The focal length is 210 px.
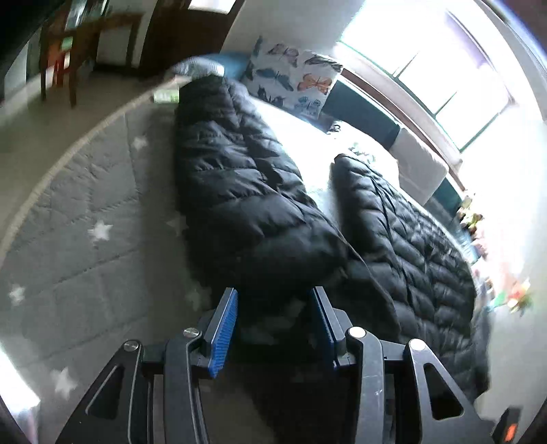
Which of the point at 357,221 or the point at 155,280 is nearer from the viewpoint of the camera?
the point at 155,280

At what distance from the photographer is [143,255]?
0.141 m

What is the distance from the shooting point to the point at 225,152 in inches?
7.52

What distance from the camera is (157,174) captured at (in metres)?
0.184

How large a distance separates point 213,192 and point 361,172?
0.272m

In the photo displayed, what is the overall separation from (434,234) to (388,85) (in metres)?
2.091

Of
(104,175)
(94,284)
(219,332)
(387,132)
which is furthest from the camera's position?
(387,132)

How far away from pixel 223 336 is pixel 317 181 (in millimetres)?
262

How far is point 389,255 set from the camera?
0.218 metres

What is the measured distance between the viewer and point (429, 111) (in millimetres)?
1761

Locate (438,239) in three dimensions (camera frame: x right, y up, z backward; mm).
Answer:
(357, -8, -358)

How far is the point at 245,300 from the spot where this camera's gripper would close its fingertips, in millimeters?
21

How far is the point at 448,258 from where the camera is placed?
1.104ft

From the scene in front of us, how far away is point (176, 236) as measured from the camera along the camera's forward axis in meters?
0.164

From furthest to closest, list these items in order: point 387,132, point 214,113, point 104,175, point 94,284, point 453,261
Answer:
1. point 387,132
2. point 453,261
3. point 214,113
4. point 104,175
5. point 94,284

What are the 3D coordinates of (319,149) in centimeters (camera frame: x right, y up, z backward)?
(8.4, 15.7, -35.9)

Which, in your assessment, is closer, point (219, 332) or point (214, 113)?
point (219, 332)

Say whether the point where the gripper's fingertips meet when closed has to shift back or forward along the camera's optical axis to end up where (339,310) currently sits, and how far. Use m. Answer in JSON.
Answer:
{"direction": "back", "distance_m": 0.041}

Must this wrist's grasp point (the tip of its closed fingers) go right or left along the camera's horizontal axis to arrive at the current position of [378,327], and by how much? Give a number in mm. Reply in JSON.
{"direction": "right", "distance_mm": 75}

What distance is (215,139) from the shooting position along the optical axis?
0.200 m

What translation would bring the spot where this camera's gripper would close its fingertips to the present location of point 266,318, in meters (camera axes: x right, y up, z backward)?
(-0.004, -0.020, -0.002)

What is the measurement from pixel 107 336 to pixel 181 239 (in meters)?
0.100

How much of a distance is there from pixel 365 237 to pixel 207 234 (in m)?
0.181

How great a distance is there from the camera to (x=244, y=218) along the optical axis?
0.146 meters

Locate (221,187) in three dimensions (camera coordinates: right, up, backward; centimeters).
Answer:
(-4.1, 3.8, -16.1)

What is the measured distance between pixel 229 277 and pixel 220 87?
0.262 m
